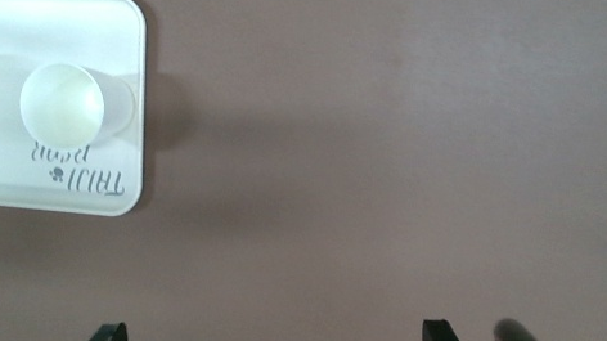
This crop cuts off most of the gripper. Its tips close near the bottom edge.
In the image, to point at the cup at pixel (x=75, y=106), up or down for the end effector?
up
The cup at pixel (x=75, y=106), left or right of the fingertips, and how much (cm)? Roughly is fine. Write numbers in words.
left twenty-one centimetres
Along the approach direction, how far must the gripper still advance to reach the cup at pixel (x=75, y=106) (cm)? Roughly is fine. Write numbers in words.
thirty-two centimetres
